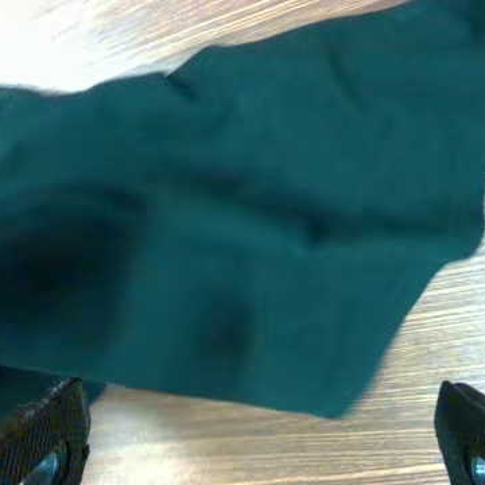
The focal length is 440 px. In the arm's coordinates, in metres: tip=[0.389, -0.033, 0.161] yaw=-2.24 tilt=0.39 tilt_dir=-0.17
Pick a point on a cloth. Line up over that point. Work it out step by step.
Cloth: at (178, 233)
Where the gripper would land: (327, 276)
Offset right in the picture ≈ -0.093 m
Offset up in the picture ≈ 0.023 m
Picture right, in the arm's axes = (cos(yaw), sin(yaw)) = (cos(-2.24), sin(-2.24)) = (-0.620, -0.784)
Picture up, in the arm's axes = (-sin(yaw), cos(yaw)) = (0.784, -0.620)
Move = offset right × picture right + offset up × picture up = -0.093 × (-0.620, -0.784) + 0.023 × (0.784, -0.620) = (0.076, 0.059) m
New position = tip + move = (0.389, -0.033) + (0.076, 0.059) = (0.465, 0.026) m
Distance to move = √(0.076² + 0.059²) = 0.096 m
Lined up before moving (within 0.02 m)? 0.096 ≥ 0.02, so no
